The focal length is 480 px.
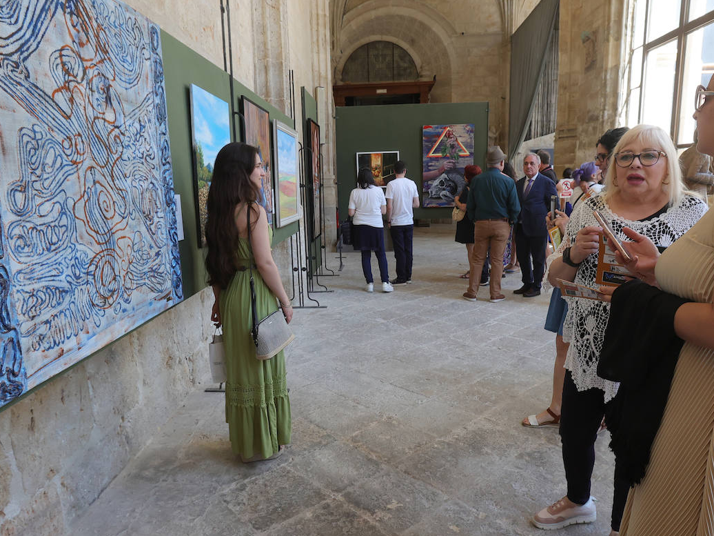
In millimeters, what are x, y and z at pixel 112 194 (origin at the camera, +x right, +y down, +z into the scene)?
(-1083, -331, 2207)

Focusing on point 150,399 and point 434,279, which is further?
point 434,279

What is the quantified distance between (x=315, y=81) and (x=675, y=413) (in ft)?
32.9

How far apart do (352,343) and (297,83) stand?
480 centimetres

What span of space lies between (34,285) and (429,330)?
384 centimetres

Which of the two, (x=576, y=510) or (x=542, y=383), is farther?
(x=542, y=383)

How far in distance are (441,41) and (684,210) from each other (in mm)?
16681

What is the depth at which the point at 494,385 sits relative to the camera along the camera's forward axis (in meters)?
3.61

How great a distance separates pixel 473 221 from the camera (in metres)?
6.36

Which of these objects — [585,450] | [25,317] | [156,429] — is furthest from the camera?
[156,429]

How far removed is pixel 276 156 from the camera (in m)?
5.14

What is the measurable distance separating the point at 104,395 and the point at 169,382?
79 cm

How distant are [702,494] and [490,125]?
16.3 m

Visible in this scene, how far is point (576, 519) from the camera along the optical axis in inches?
82.5

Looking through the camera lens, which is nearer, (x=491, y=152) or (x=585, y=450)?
(x=585, y=450)

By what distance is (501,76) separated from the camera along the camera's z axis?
16.0 meters

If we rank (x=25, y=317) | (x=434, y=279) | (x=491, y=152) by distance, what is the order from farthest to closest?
(x=434, y=279) > (x=491, y=152) > (x=25, y=317)

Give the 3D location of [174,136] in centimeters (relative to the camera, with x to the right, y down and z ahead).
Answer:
(-108, -78, 291)

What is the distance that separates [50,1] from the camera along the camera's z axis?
180cm

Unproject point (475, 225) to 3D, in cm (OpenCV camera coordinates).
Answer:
(155, -55, 608)

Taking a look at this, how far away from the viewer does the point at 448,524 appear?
2168 mm

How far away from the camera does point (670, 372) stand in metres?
1.13

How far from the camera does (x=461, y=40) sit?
1617 cm
